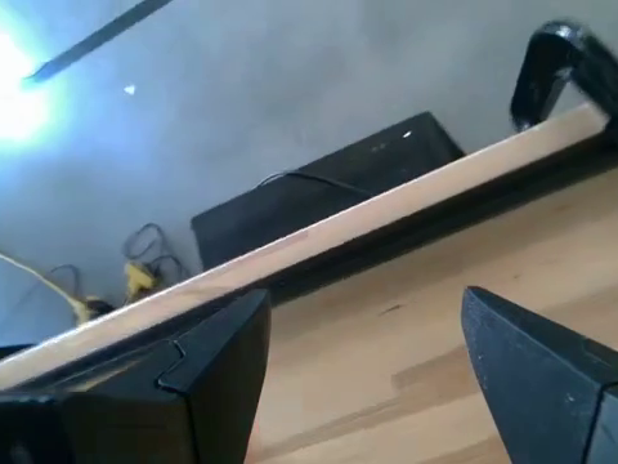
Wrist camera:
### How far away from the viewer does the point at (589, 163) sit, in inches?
Its depth is about 9.5in.

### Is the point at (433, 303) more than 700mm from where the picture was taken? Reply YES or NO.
NO

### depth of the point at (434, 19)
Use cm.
Approximately 119.4cm.

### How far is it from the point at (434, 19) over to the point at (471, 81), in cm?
They're about 23.1cm apart.

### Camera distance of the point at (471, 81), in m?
Looks like 1.125m.

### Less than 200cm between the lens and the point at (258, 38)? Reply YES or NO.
YES

